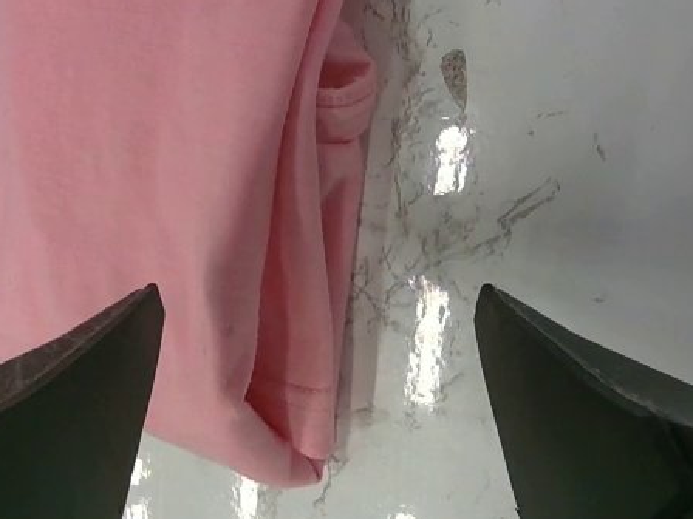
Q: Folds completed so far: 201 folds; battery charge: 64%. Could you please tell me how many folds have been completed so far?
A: 201 folds
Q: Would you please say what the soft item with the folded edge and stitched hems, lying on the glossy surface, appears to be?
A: It appears to be a folded pink garment or piece of cloth.
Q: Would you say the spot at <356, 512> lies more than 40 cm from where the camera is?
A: no
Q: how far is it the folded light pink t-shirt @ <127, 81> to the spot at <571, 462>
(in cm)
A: 15.6 cm
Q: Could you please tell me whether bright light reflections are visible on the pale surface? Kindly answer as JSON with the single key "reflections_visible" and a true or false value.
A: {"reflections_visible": true}
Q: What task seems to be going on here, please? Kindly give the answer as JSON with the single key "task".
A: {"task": "handling or folding a piece of fabric with a gripper"}
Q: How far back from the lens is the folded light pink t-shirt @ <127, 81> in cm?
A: 17.8 cm
